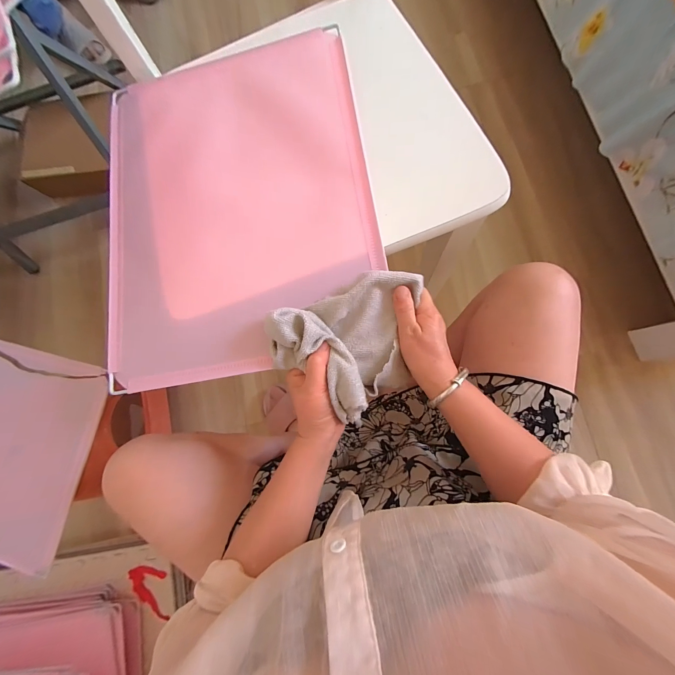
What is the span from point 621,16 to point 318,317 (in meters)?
0.840

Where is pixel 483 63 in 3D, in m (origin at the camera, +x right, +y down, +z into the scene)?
(0.433, -0.814, 0.880)

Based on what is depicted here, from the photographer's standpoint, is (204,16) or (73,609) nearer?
(73,609)

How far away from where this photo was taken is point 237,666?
0.171m

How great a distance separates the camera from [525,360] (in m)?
0.349

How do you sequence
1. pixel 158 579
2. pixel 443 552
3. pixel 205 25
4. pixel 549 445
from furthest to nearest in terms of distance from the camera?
pixel 205 25
pixel 158 579
pixel 549 445
pixel 443 552

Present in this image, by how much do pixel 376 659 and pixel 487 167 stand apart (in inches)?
16.99

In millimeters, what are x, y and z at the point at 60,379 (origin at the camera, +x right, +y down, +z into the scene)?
(-493, 75, 526)

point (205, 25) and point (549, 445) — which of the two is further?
point (205, 25)

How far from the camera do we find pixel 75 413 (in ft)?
1.709

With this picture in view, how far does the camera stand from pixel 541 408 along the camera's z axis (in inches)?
13.20

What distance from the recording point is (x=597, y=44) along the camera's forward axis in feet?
1.978

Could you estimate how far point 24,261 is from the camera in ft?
2.880

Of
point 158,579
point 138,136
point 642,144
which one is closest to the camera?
point 138,136

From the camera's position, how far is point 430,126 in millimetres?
362

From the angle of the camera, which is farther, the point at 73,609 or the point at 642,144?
the point at 73,609

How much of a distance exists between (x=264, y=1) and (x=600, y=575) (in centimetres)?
154.8

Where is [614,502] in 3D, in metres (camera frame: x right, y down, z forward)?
(0.234, 0.139, 0.249)

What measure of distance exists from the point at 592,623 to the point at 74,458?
695 mm

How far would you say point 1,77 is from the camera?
24.2cm

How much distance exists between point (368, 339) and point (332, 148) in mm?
246

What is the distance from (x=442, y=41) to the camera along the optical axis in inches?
34.84

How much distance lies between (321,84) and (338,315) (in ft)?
1.041
